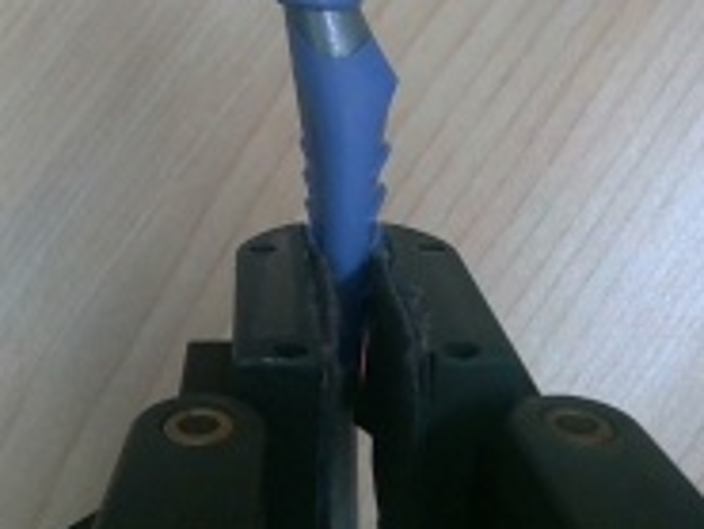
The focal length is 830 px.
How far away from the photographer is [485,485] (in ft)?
0.264

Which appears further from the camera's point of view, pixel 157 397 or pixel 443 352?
pixel 157 397

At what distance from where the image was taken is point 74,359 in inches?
6.47

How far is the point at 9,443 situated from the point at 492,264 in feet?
0.344

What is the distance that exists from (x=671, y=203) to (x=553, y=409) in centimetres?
11.0

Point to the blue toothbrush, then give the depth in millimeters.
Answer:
[332,123], 88 millimeters

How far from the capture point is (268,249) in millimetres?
100

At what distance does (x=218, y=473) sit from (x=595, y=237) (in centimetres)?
12.3

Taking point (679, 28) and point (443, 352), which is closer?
point (443, 352)

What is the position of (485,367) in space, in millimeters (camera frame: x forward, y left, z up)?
(79, -12, -10)

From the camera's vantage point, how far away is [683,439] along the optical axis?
0.170m

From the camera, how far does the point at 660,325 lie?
6.74 inches

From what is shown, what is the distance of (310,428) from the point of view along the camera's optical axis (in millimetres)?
79

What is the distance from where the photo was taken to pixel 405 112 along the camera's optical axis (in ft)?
0.564

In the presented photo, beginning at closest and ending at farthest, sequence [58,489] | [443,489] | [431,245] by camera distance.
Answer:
[443,489]
[431,245]
[58,489]

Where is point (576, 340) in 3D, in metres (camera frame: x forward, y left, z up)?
(0.170, -0.044, -0.015)

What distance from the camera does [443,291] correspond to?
9.2cm

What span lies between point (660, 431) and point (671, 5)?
0.283 ft
